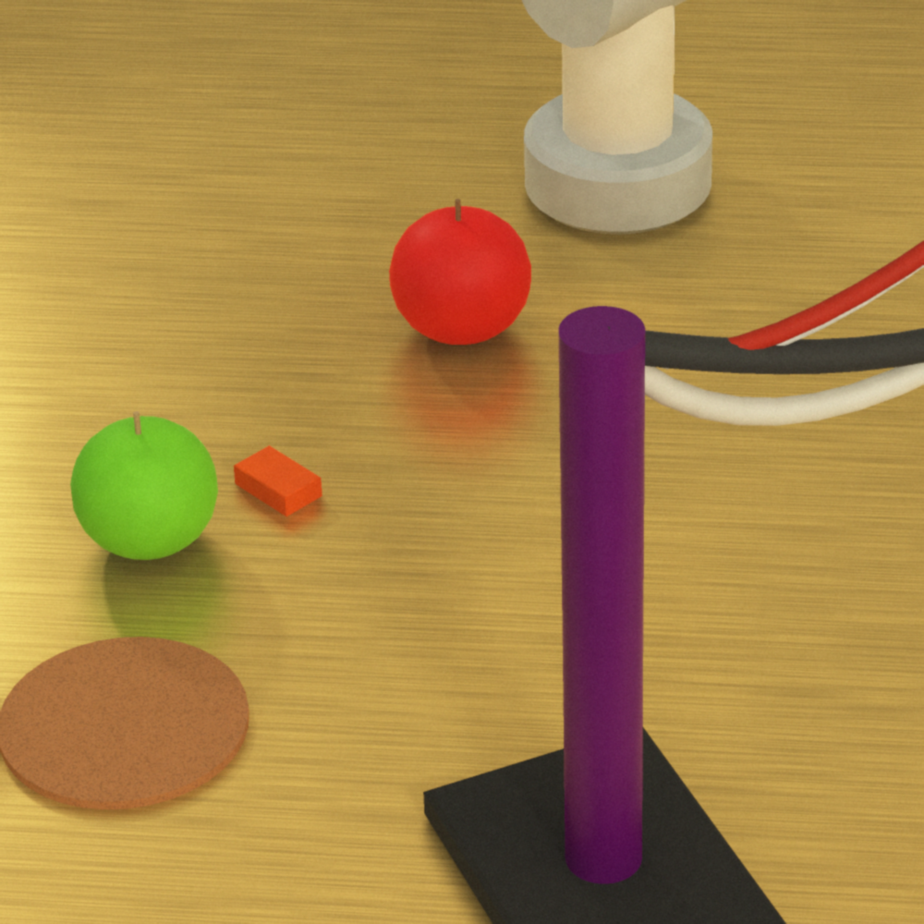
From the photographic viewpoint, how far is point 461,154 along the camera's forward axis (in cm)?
159.6

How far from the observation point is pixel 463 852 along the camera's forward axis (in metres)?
1.17

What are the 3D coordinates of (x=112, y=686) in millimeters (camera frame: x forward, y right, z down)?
(1268, -138, 89)

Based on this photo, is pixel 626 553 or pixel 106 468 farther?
pixel 106 468

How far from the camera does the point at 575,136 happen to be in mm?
1530

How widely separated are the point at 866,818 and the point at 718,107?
52.7cm

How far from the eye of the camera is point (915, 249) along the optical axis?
1065 millimetres

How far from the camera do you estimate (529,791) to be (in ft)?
3.92

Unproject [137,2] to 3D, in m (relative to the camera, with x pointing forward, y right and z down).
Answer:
(1.733, -0.175, -0.247)

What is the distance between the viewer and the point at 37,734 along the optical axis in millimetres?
1247

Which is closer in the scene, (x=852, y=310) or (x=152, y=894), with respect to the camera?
(x=852, y=310)

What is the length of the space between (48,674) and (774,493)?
31.7cm

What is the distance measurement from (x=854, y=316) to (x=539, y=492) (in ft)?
0.64

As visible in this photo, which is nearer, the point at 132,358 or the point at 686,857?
the point at 686,857

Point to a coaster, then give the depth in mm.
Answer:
(123,723), 1251 mm

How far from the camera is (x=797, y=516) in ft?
4.43

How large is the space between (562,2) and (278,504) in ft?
0.93

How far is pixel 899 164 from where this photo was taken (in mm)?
1577
